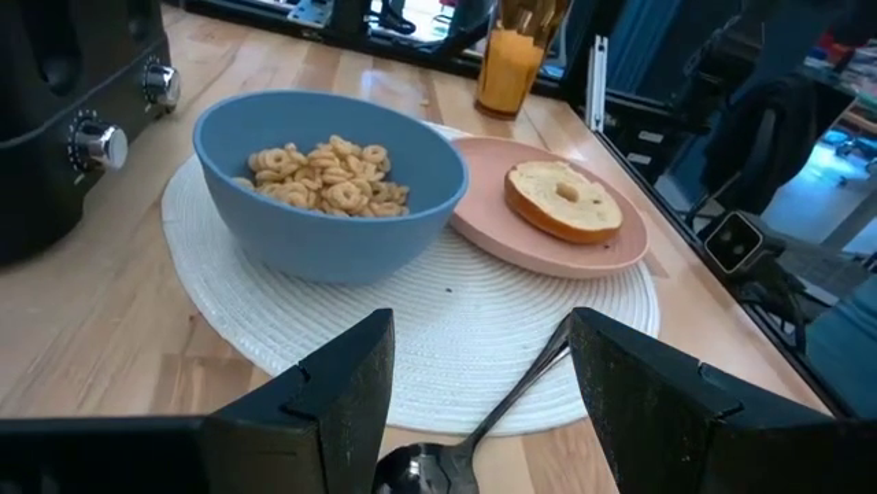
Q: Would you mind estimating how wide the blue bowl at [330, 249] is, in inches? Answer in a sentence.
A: For the blue bowl at [330, 249], the width is 5.0 inches.
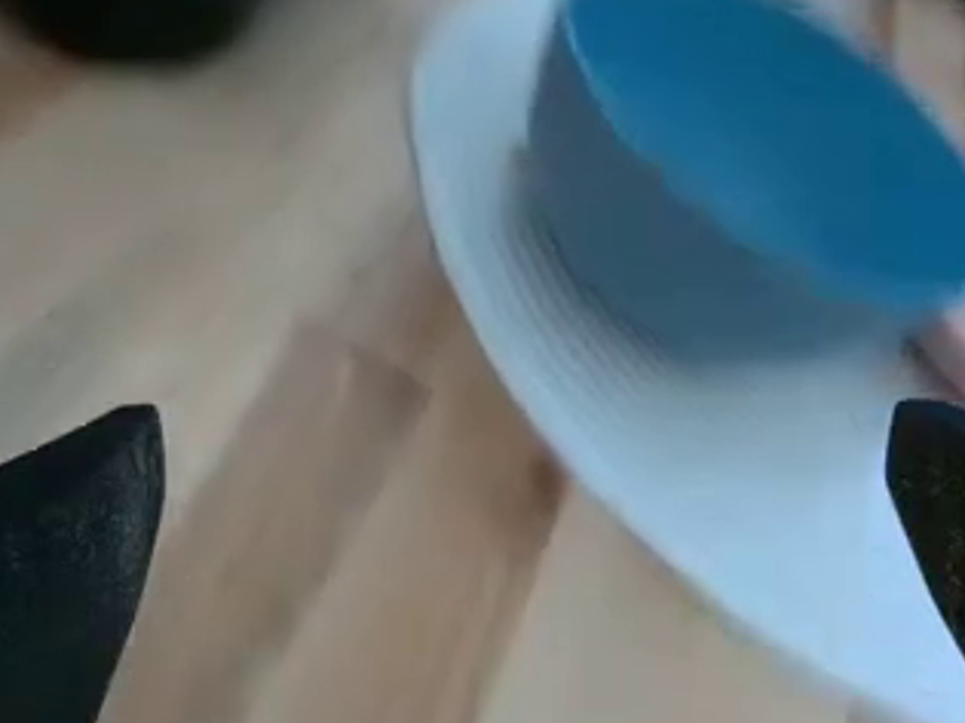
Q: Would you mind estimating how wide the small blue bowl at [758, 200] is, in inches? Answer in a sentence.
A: For the small blue bowl at [758, 200], the width is 4.6 inches.
